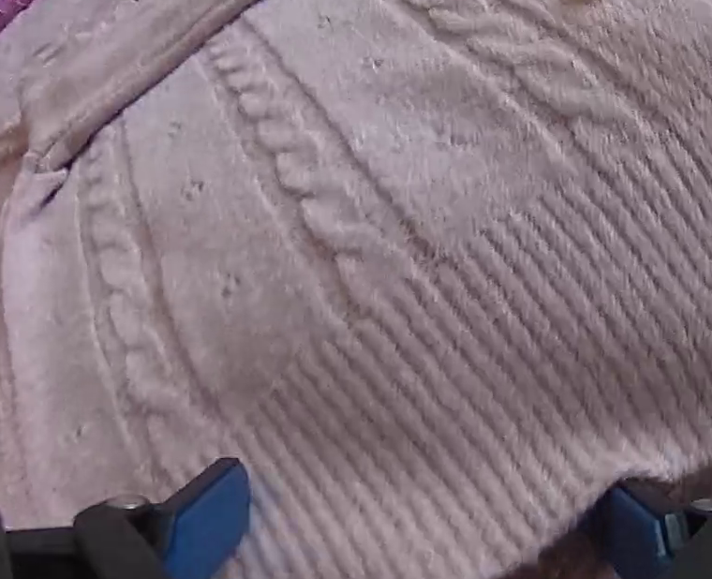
Question: From where the camera stands, is the point at 558,155 or the point at 486,30 closer?
(A) the point at 486,30
(B) the point at 558,155
Answer: (B)

Question: For this image, determine the depth of the point at 290,451.
(A) 7.5 cm
(B) 14.5 cm
Answer: (B)

Question: What depth would a depth sensor at the camera report for the point at 254,215?
(A) 18.9 cm
(B) 27.8 cm
Answer: (A)

Question: The point at 657,139 further away than the point at 22,393?
(A) No
(B) Yes
Answer: (A)

Question: Where along the depth axis is the point at 239,512, counting from the camera?
(A) 7.9 cm
(B) 13.3 cm
(C) 22.3 cm
Answer: (B)

